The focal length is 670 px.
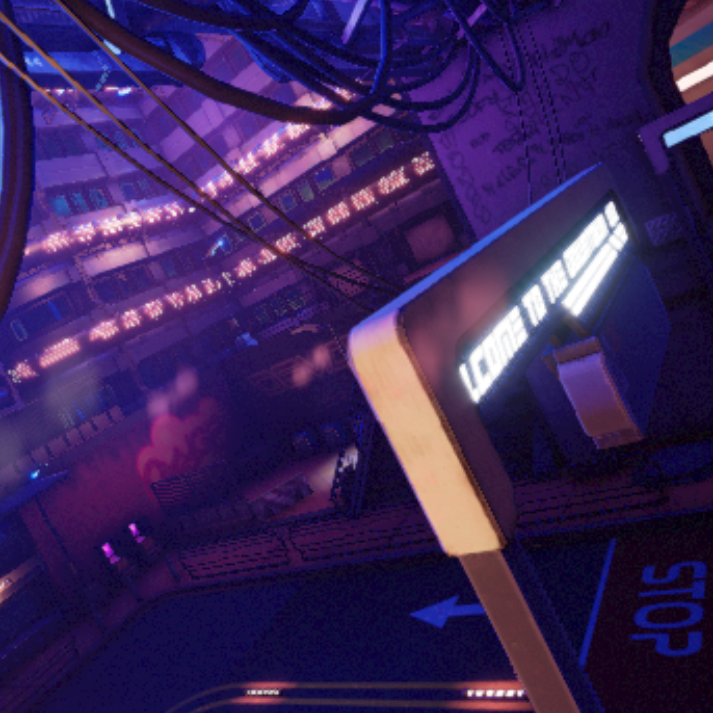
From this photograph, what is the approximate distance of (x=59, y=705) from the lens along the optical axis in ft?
60.1

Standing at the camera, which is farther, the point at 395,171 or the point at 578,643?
the point at 395,171

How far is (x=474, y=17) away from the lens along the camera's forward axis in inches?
531

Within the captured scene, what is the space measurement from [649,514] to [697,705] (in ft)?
17.6

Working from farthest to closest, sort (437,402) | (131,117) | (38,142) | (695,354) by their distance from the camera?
(131,117) → (38,142) → (695,354) → (437,402)

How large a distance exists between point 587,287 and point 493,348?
2.05 meters

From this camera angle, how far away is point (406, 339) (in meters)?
2.58

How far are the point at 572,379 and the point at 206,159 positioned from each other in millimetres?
36197

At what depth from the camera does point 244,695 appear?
1488 centimetres

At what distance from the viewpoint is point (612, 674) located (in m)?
11.2

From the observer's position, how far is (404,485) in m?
22.4

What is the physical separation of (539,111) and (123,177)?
2514 cm

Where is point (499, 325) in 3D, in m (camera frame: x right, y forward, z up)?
(0.69, 3.52, 0.15)

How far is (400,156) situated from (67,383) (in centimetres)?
1860

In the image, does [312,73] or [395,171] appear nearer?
[312,73]

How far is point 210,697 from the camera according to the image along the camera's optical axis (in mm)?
15372

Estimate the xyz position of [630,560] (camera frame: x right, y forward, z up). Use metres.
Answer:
(5.26, 14.03, -4.05)

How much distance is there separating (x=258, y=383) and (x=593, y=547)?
22334mm

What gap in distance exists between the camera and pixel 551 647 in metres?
2.81

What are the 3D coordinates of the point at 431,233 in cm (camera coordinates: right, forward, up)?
(333, 3346, 588)

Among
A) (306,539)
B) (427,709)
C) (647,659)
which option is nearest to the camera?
(647,659)

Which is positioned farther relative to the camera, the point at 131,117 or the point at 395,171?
the point at 131,117

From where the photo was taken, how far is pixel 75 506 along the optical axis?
25.9m
